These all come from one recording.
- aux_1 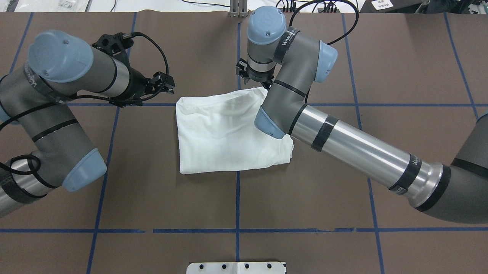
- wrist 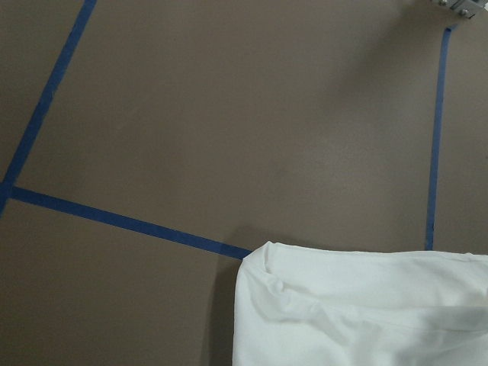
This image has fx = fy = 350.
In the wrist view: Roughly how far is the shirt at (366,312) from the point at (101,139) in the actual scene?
28.9 cm.
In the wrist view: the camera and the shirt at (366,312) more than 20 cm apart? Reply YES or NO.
YES.
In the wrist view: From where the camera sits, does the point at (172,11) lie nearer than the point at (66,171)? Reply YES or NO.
NO.
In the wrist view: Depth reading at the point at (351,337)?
32.5 cm.
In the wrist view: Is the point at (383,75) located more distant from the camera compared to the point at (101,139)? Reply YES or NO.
YES.
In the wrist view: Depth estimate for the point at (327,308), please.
32.5 cm.
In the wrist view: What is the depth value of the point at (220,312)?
30.3 cm.
